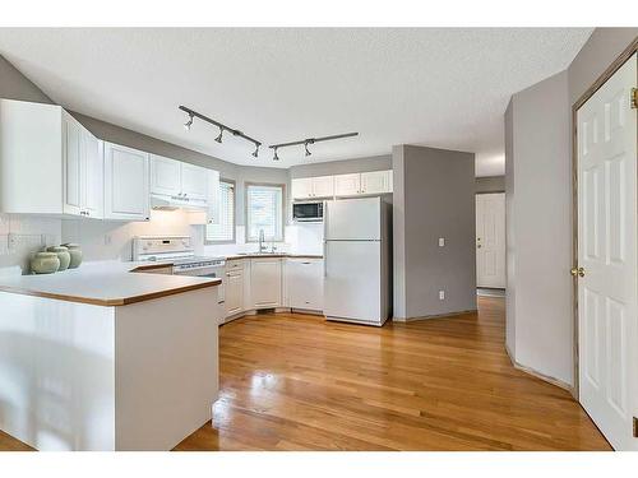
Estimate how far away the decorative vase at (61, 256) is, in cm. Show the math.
Endpoints: (52, 246), (66, 269)
Actual size ~ 21.6 cm
Size in the image = sqrt((66 - 52)**2 + (269 - 246)**2) = 27 px
Focal length ~ 310 px
Depth = focal length * actual size / size in the image = 310 * 21.6 / 27 = 248.0 cm
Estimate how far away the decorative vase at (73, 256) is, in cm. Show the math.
Endpoints: (70, 243), (76, 268)
Actual size ~ 21.7 cm
Size in the image = sqrt((76 - 70)**2 + (268 - 243)**2) = 26 px
Depth = focal length * actual size / size in the image = 310 * 21.7 / 26 = 258.7 cm
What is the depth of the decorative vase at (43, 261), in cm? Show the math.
Endpoints: (30, 263), (60, 263)
Actual size ~ 21.8 cm
Size in the image = 60 - 30 = 30 px
Depth = focal length * actual size / size in the image = 310 * 21.8 / 30 = 225.3 cm
